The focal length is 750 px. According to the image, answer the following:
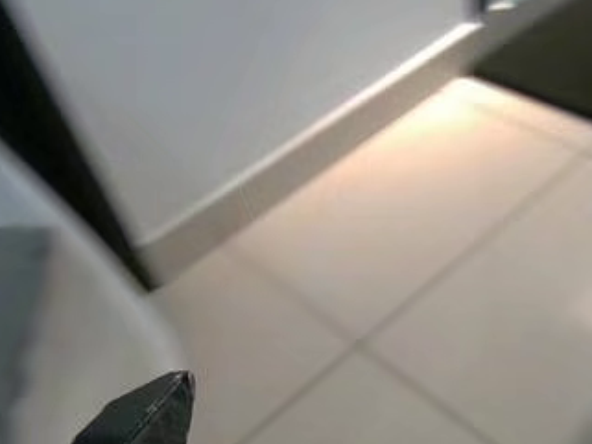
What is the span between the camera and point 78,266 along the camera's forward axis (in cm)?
65.1

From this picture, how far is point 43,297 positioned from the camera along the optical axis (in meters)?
0.638

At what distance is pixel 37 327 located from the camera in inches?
24.43

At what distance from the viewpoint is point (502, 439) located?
921mm

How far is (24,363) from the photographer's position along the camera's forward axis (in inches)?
23.40

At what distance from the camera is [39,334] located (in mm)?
616

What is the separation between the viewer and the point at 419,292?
1.155m
